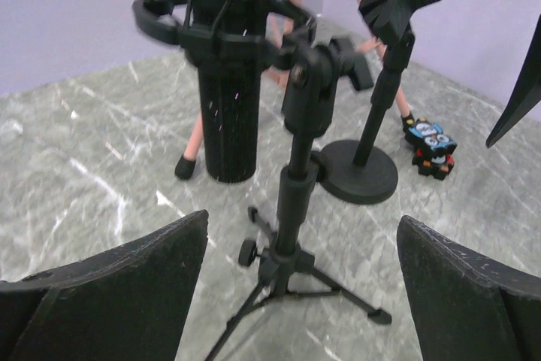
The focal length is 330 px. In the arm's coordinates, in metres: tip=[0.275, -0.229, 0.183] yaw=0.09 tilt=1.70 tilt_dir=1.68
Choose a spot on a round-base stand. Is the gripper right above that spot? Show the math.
Round-base stand: pixel (363, 186)
Spot straight below the gripper: (277, 353)
Gap right in the picture ≈ 0.085 m
Gap up in the picture ≈ 0.190 m
Picture right, in the arm's axes = (cos(yaw), sin(yaw)) = (cos(0.09), sin(0.09)) = (0.996, 0.090)
Picture up, in the arm's axes = (-sin(yaw), cos(yaw)) = (-0.090, 0.996)
Move = gap right · picture right + gap up · picture up = 0.085 · (0.996, 0.090) + 0.190 · (-0.090, 0.996) = (0.068, 0.197) m
New position = tip + move = (0.275, -0.229) + (0.068, 0.197) = (0.343, -0.032) m
Length of the move = √(0.068² + 0.197²) = 0.208 m
Lined up (within 0.02 m)? 0.208 ≥ 0.02, so no
